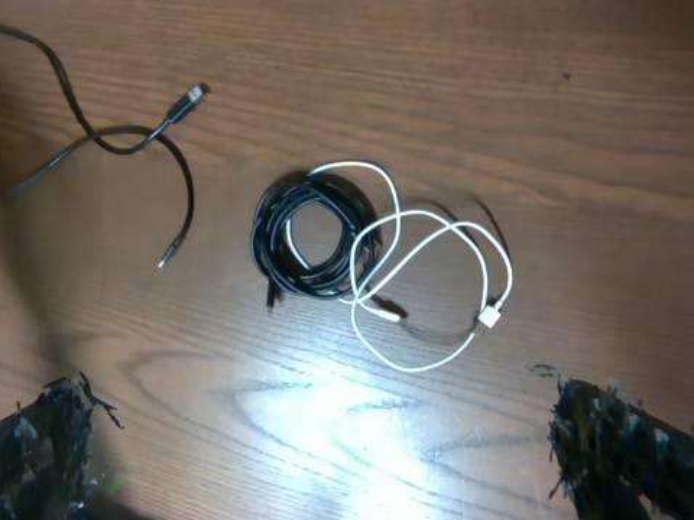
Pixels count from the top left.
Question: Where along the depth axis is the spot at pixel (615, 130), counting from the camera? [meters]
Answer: 0.361 meters

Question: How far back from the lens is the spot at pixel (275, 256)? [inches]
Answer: 15.9 inches

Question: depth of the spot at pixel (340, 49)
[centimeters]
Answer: 39.0 centimeters

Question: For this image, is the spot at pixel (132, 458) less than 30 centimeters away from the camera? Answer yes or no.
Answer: No

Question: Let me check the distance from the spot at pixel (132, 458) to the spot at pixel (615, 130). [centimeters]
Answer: 52.8 centimeters

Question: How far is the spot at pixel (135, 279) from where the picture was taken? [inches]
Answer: 17.6 inches

